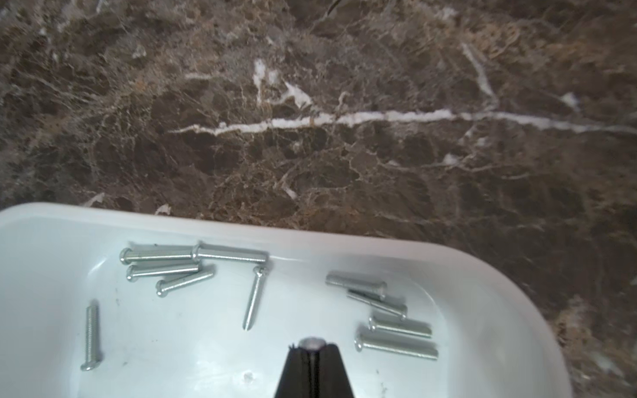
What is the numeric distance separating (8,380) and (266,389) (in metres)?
0.13

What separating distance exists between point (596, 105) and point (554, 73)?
0.090 feet

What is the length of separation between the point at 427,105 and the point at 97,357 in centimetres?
24.2

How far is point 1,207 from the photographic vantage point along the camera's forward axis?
188mm

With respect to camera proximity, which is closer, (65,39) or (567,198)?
(567,198)

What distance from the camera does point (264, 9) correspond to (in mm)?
187

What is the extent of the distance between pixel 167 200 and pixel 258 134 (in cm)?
6.9

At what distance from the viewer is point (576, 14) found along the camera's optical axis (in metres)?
0.17

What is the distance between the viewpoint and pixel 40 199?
18.6cm

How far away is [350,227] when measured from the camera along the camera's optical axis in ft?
0.56

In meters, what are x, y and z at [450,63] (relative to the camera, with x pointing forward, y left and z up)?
(0.175, -0.077, 0.074)

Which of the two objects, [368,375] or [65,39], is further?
[65,39]

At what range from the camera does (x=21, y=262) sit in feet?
0.44

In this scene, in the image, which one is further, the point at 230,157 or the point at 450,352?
the point at 230,157

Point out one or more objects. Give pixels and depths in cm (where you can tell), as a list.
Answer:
- screw (311, 344)
- box (13, 311): 13.8 cm

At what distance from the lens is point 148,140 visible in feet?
0.60

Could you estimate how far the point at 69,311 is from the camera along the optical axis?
0.17 metres

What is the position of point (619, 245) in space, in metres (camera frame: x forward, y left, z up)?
(0.160, -0.158, -0.023)
